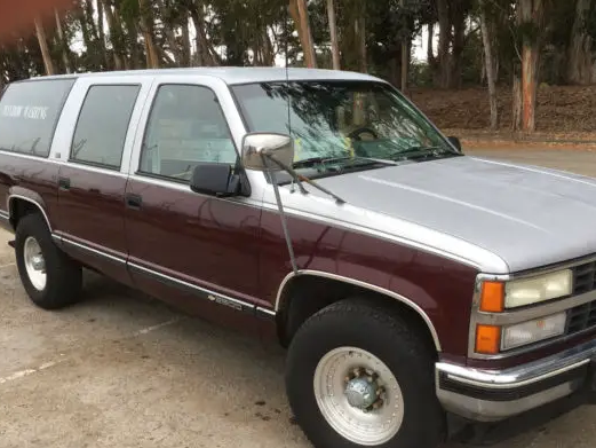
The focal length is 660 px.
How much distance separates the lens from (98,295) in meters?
5.69

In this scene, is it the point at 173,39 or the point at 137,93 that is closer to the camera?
the point at 137,93

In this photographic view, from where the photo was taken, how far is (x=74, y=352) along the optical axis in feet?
14.7

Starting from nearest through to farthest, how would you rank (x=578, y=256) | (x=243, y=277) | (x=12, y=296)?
(x=578, y=256) → (x=243, y=277) → (x=12, y=296)

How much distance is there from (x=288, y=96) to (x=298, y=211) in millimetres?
973

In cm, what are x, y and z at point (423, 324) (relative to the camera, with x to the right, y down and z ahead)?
(52, 42, 273)

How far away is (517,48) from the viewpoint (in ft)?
53.7

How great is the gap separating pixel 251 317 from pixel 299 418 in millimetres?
570

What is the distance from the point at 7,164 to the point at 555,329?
4.48 m

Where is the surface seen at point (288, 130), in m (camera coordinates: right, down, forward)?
(-0.05, -0.50, 3.54)

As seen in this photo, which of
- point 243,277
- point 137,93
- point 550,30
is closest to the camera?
point 243,277

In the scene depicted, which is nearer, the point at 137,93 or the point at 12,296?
the point at 137,93

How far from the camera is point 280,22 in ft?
101

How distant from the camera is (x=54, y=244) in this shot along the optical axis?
5.01 meters

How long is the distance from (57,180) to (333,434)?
283 centimetres

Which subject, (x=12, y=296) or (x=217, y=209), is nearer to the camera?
(x=217, y=209)

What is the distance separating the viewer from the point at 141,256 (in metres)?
4.06

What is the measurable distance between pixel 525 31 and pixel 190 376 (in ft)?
47.1

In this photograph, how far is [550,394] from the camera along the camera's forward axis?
2.53 m

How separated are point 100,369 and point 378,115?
2.36 meters

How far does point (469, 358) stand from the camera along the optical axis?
2485mm

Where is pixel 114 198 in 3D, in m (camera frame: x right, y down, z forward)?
(-1.14, -0.16, 4.16)

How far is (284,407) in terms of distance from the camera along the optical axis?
3.66 metres
